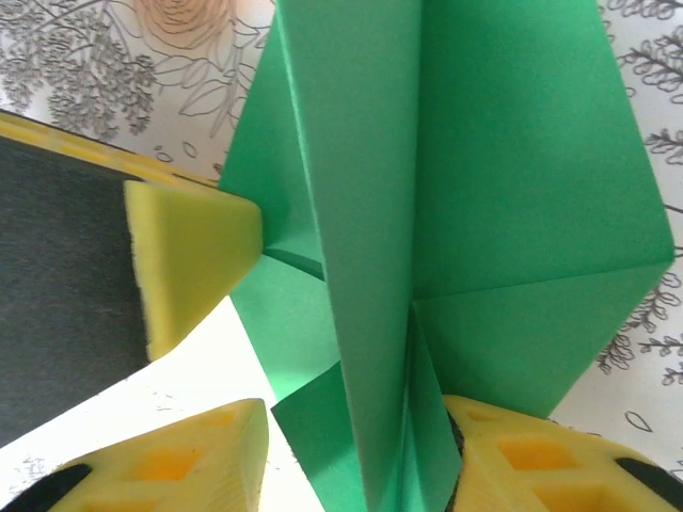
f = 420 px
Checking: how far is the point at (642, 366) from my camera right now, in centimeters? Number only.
8.6
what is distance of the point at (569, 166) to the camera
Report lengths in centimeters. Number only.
8.2
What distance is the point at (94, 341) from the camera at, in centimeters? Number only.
7.3
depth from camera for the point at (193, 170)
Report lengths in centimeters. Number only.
12.1
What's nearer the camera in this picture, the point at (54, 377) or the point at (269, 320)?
point at (54, 377)
